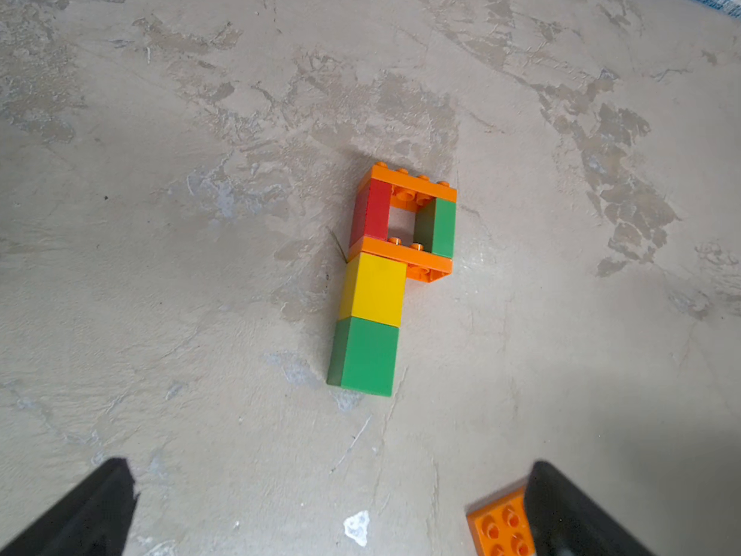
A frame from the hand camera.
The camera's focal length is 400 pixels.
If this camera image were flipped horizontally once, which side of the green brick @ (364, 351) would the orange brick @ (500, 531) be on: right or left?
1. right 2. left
2. left
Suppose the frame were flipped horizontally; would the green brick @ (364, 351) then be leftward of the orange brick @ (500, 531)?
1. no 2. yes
1. no
